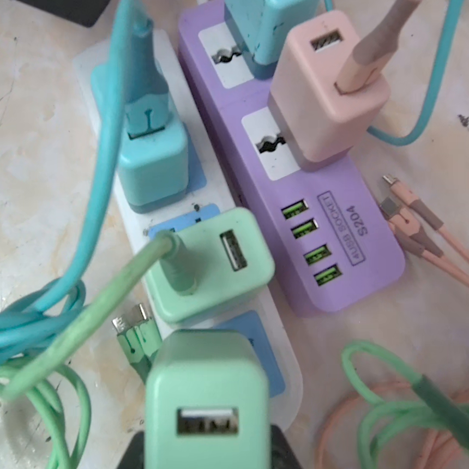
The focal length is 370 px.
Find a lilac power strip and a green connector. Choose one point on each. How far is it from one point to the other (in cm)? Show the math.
Lilac power strip: at (332, 244), depth ≈ 16.5 cm
Green connector: at (219, 266), depth ≈ 11.7 cm
Difference across the image ≈ 5.3 cm
Depth difference = 16.5 - 11.7 = 4.8 cm
Distance = √(difference across the image² + depth difference²) = √(5.3² + 4.8²) = 7.2 cm
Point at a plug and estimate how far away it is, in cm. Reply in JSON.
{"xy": [325, 119], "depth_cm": 13.2}
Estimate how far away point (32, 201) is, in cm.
19.4
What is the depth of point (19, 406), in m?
0.17
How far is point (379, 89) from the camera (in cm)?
13.0
